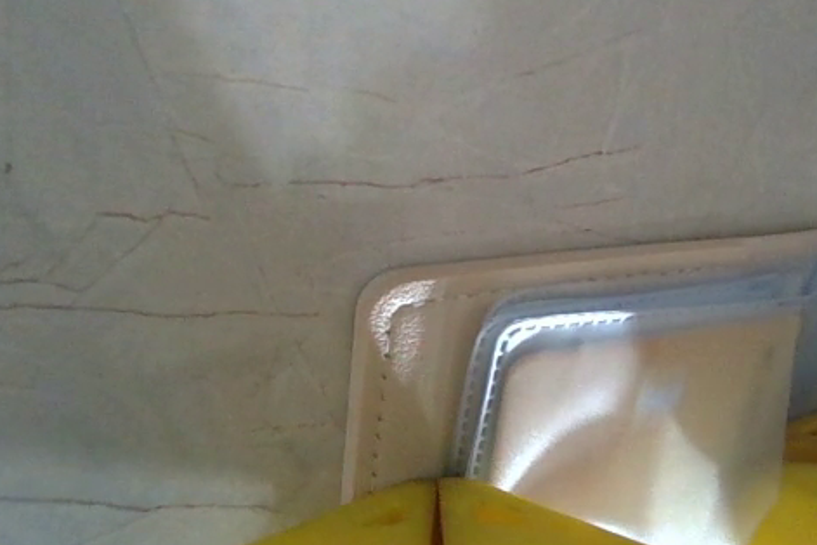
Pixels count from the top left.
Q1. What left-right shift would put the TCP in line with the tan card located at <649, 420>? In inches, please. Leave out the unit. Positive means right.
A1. 1.3

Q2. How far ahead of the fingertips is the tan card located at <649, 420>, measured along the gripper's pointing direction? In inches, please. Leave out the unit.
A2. 0.6

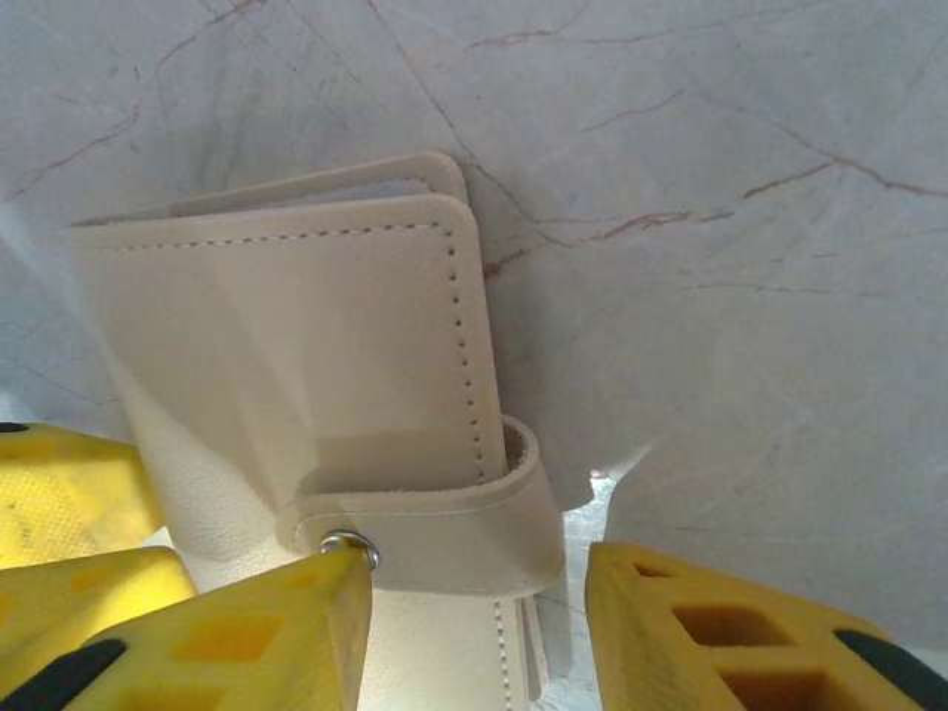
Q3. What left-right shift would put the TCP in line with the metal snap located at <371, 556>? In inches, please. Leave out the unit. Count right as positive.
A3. -0.6

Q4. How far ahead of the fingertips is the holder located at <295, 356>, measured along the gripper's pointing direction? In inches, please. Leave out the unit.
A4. 0.3

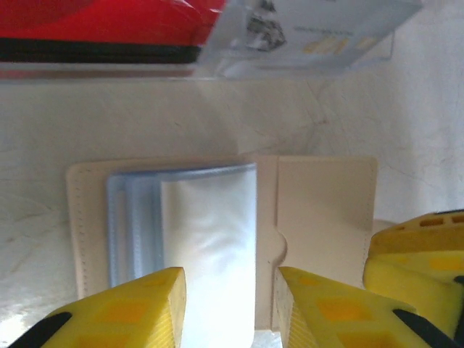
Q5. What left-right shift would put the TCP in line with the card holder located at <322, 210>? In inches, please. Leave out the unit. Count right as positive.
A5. 2.2

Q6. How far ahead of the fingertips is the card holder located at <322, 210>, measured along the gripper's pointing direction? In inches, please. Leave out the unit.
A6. 2.9

